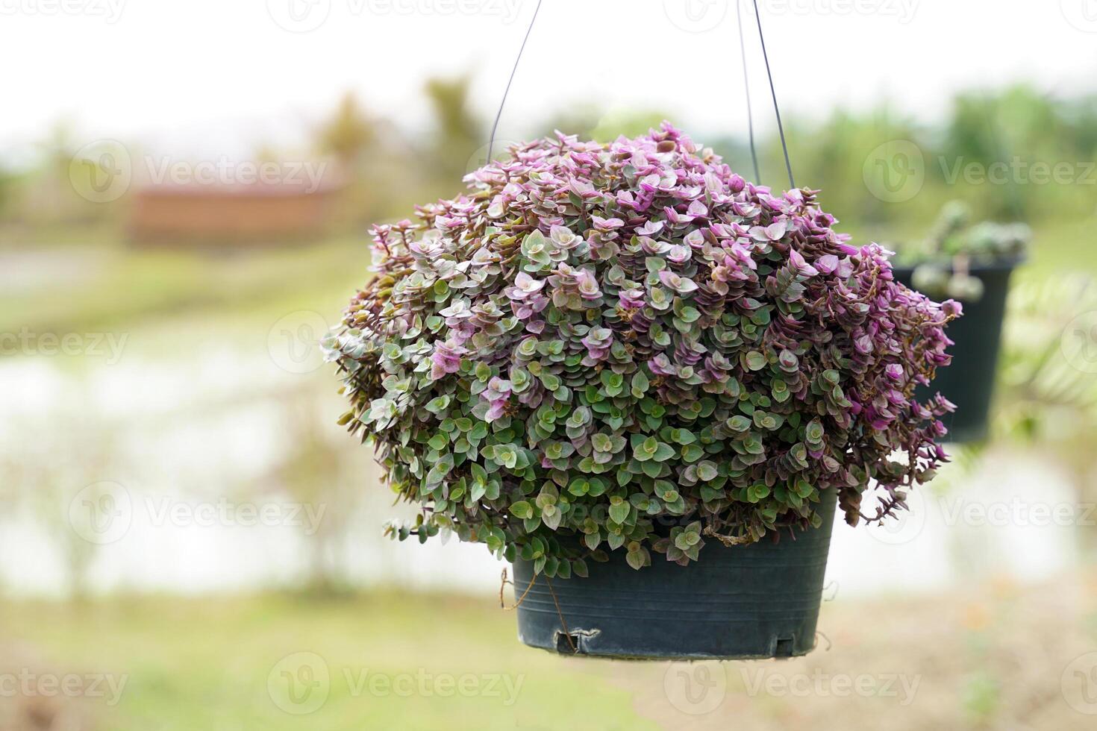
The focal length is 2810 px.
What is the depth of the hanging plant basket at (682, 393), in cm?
149.8
